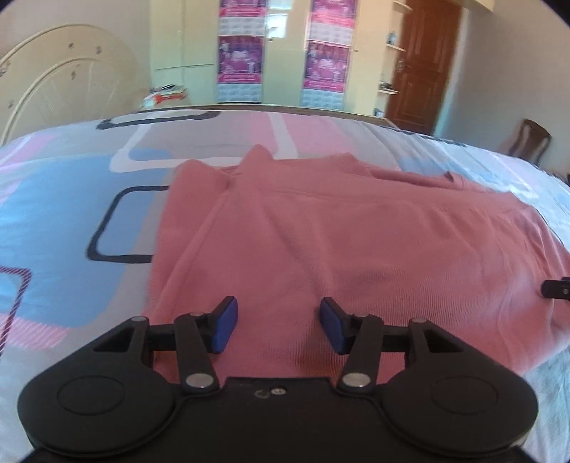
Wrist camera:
Q: Depth of point <390, 35> from the viewer in meters? No need to be exact. Number only.
A: 1.94
Q: Work out which of point <447, 60> and point <224, 183> is closer to the camera.
A: point <224, 183>
Q: Distance of point <359, 145> from the lens in meters? No need to be exact. Number only.
A: 0.38
Q: Straight-line distance, point <224, 183> to point <221, 24> in meters? No need to be exact. Number only.
A: 2.27
Q: How far off is point <252, 285> from point <390, 35> in meters? No need to be exact. Number only.
A: 3.04
